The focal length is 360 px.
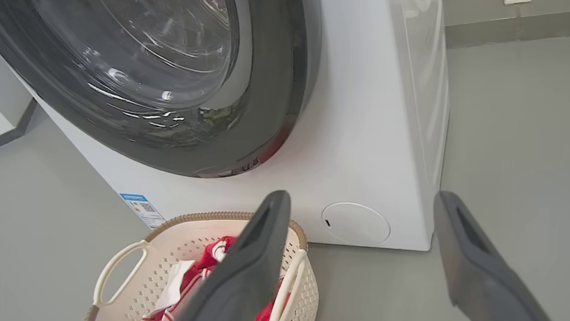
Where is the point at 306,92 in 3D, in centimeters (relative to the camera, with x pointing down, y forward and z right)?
(-6.8, 35.6, 2.2)

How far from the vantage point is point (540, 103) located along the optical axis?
0.66 metres

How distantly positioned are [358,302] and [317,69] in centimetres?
33.6

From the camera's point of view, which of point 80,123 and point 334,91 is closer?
point 334,91

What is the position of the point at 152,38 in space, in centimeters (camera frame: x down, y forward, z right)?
(-14.7, 46.0, -15.7)

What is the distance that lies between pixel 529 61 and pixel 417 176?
0.62 meters

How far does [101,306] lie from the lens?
52.4cm

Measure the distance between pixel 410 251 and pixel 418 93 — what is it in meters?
0.26

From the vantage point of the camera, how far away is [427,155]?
456mm

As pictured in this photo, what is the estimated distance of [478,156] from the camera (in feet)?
2.03

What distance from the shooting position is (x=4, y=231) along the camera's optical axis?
3.331 ft

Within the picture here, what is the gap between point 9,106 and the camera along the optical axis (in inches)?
55.12

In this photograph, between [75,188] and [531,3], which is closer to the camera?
[531,3]

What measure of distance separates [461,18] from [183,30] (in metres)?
0.76

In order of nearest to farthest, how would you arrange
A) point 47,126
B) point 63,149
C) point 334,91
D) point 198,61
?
1. point 334,91
2. point 198,61
3. point 63,149
4. point 47,126

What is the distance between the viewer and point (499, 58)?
82.3cm

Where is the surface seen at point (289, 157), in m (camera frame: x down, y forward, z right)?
(-0.005, 0.472, 0.008)

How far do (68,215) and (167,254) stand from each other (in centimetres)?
49.6

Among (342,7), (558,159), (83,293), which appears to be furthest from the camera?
(83,293)

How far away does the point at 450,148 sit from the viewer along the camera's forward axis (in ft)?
2.17

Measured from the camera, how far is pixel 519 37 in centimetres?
81.9

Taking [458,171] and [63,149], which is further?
[63,149]

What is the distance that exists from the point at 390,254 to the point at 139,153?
393mm
